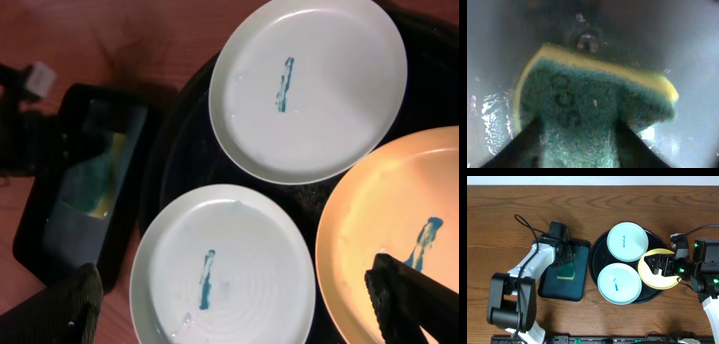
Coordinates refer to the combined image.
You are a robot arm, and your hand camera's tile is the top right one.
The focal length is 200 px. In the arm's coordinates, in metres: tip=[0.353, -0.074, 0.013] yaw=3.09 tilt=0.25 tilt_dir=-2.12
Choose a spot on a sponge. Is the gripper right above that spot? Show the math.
Sponge: pixel (588, 102)
Going straight down, the gripper lands at: (577, 129)
Gap right in the image: about 0.003 m
Gap up in the image: about 0.019 m
Image right, in the arm's axes = (cos(yaw), sin(yaw)) = (cos(3.09), sin(3.09)) = (-0.999, 0.052)
Image up, in the arm's axes = (-sin(yaw), cos(yaw)) = (-0.052, -0.999)
Move = gap right * image right + gap up * image up = 0.003 * (-0.999, 0.052) + 0.019 * (-0.052, -0.999) = (-0.004, -0.019) m
Target = tip + move = (0.353, -0.074) + (-0.004, -0.019) = (0.349, -0.093) m
Distance to move = sqrt((-0.004)^2 + (-0.019)^2) = 0.019 m
Lined up (within 0.02 m)? 0.019 < 0.02, so yes
